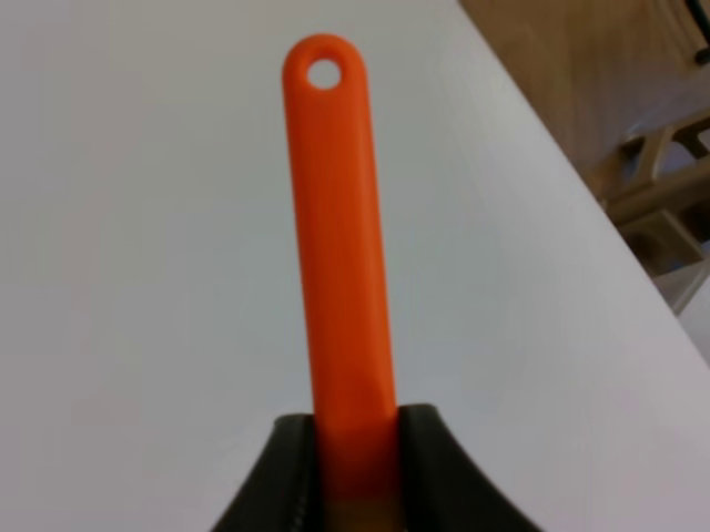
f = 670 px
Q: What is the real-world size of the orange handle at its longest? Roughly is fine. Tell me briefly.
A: close to 3 in
